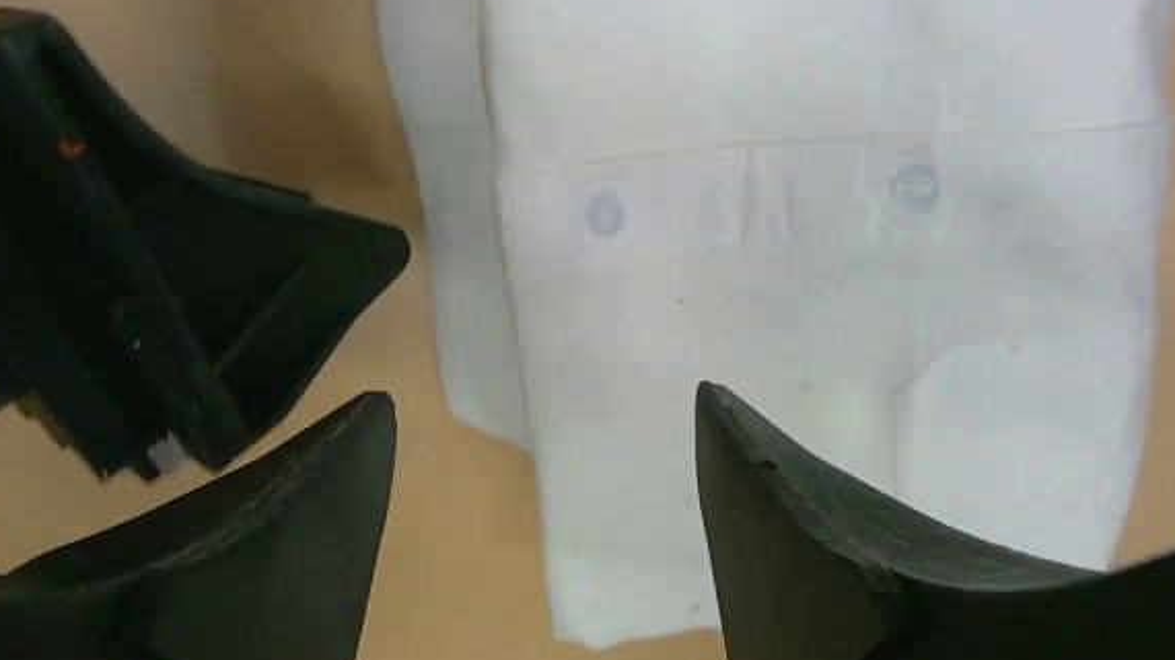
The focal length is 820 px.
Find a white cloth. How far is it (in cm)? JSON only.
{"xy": [826, 58], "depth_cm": 22.7}
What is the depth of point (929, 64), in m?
0.224
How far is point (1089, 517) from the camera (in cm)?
26.5
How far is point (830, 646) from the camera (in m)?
0.071
